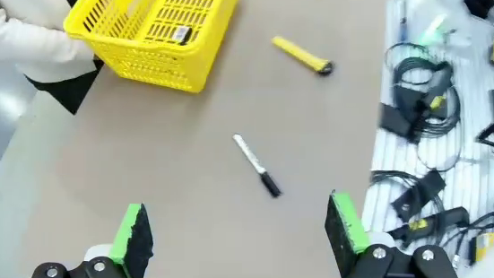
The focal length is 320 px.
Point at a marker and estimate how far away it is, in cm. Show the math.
Pixel: (256, 167)
Edges: (235, 133), (278, 197)
Size in pixels = √((278 − 235)² + (197 − 133)²) = 77 px
Real size ≈ 13.8 cm
Depth = focal length × real size ÷ size in pixels = 320 × 13.8 ÷ 77 = 57.4 cm
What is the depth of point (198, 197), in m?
0.544
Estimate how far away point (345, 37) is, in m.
0.681
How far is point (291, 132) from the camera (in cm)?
58.7
